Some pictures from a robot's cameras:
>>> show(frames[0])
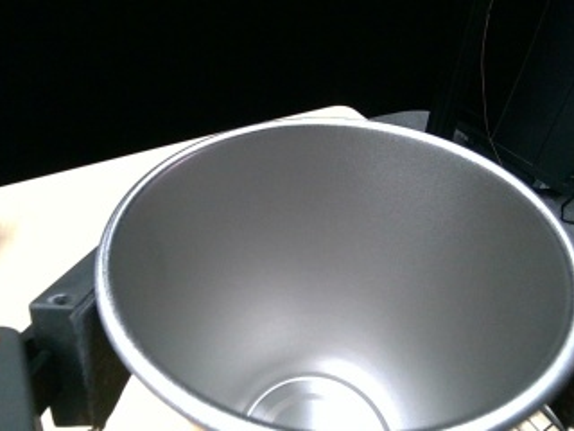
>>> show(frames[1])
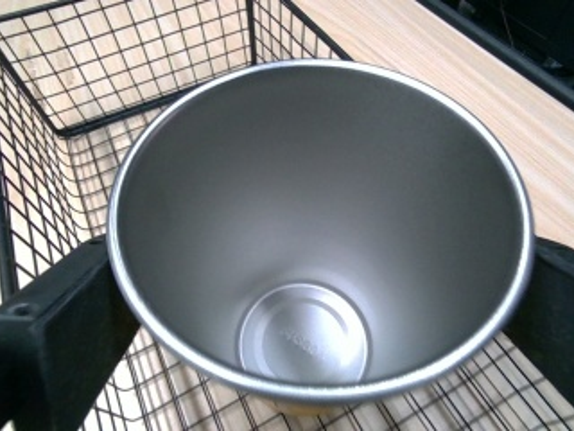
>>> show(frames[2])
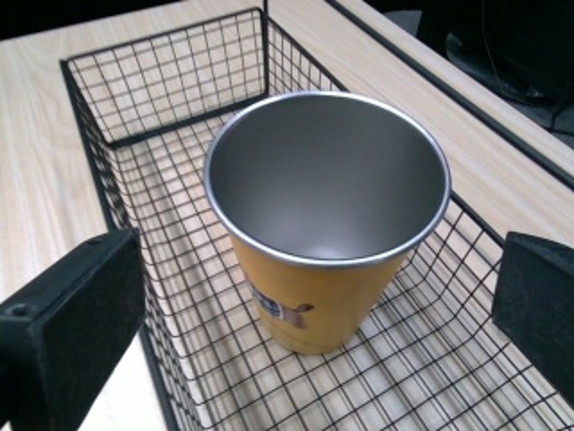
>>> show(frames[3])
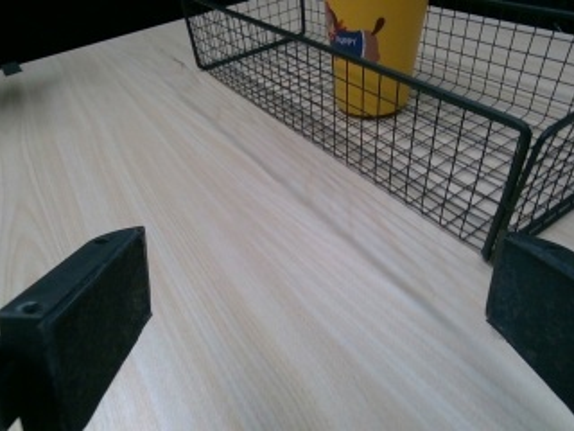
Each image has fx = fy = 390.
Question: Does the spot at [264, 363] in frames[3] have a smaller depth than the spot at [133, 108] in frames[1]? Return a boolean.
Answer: True

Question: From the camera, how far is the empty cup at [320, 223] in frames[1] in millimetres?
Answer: 111 millimeters

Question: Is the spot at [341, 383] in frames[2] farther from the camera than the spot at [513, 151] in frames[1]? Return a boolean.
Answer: False

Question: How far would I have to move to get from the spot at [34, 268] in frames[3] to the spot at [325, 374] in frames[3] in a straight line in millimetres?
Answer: 182 millimeters

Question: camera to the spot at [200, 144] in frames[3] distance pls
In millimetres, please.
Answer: 315 millimeters

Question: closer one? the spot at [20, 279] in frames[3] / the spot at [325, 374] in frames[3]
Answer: The spot at [325, 374] in frames[3]

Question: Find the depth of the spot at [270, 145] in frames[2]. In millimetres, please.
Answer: 175 millimeters

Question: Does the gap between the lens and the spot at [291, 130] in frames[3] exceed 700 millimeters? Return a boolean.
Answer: False

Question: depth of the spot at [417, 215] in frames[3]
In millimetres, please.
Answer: 231 millimeters

